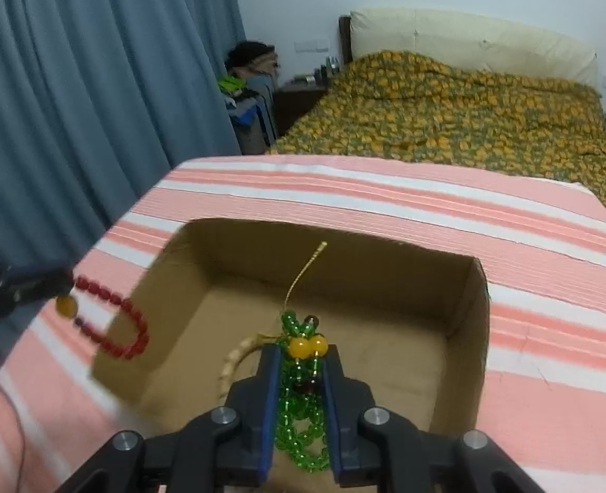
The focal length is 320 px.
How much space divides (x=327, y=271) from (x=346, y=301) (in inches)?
1.74

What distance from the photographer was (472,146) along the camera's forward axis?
115.1 centimetres

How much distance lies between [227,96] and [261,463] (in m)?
2.162

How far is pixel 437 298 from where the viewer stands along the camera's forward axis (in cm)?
27.4

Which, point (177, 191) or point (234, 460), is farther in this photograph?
point (177, 191)

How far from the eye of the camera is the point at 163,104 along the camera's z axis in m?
1.522

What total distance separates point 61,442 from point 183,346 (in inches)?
8.01

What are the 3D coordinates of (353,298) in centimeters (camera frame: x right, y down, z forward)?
(5.1, 5.2, 32.0)

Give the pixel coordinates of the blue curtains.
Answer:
(42, 88)

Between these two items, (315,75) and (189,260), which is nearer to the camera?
(189,260)

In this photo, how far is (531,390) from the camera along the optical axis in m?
0.219

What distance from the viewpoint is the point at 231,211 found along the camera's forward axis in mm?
505

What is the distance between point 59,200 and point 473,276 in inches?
59.27

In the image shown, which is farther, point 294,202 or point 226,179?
point 226,179

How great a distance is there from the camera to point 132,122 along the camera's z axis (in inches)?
55.38

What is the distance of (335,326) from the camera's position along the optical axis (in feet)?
1.021

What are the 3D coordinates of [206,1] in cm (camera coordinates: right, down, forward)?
(-64.8, -170.3, 168.3)

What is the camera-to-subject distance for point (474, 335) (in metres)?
0.206
